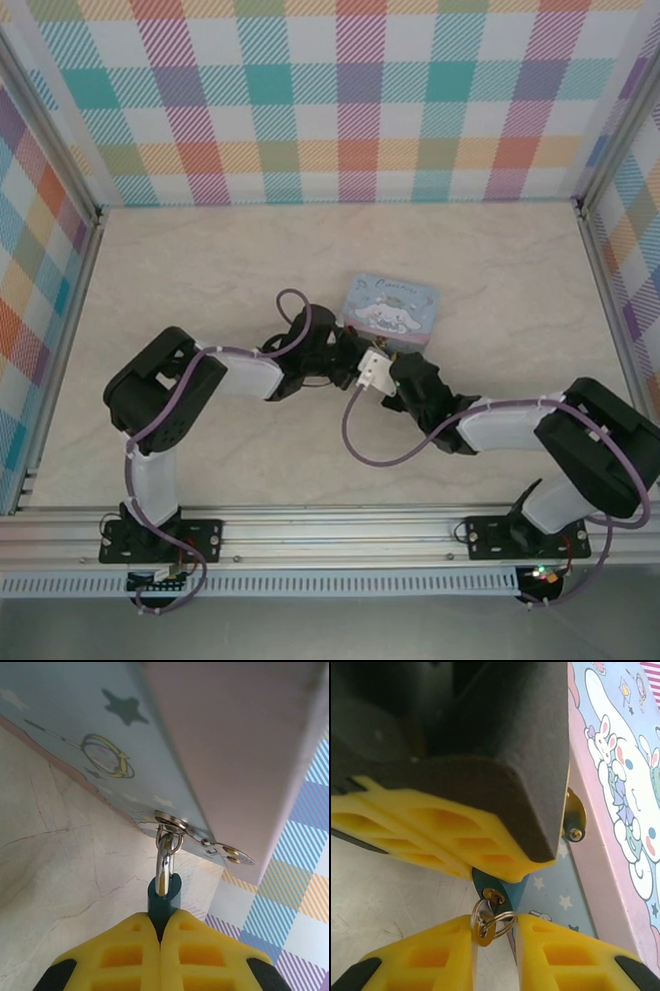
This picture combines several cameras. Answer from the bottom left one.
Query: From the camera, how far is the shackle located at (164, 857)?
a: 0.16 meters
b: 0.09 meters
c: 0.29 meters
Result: b
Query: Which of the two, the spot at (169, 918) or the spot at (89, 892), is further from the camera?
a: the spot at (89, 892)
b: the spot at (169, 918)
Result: a
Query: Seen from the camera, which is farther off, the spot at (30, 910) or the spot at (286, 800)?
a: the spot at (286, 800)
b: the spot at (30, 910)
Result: b
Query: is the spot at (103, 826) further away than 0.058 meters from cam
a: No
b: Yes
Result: b
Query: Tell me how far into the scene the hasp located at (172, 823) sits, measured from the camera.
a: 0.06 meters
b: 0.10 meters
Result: b
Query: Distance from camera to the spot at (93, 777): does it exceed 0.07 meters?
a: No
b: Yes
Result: b
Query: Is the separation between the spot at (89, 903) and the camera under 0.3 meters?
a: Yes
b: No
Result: a
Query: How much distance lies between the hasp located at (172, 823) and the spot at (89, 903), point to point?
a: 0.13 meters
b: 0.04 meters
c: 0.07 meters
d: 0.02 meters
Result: c
